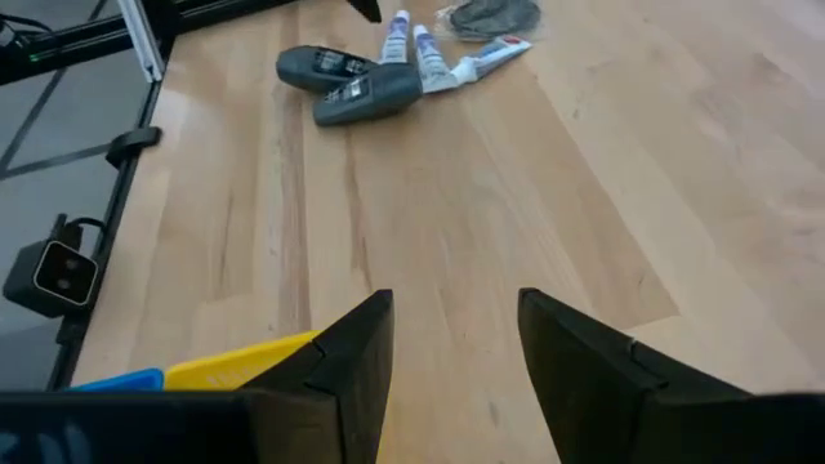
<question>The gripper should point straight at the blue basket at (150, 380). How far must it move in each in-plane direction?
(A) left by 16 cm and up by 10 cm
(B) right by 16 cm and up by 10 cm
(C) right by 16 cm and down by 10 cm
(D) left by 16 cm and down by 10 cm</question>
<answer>D</answer>
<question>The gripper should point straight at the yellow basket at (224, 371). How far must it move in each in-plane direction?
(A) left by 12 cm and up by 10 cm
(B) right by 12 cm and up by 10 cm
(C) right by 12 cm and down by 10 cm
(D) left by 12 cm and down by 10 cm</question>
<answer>D</answer>
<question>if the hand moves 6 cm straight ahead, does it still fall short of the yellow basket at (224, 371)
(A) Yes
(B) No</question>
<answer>A</answer>
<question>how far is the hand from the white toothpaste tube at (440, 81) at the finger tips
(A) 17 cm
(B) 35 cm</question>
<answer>B</answer>
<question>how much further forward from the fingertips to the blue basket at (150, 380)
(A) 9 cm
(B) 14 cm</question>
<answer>A</answer>
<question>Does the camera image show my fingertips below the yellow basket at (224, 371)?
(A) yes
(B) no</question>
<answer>B</answer>
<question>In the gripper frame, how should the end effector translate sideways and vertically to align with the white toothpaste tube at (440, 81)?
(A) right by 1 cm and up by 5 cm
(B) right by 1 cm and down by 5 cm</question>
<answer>A</answer>
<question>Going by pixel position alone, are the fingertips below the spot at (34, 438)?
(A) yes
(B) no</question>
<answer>B</answer>
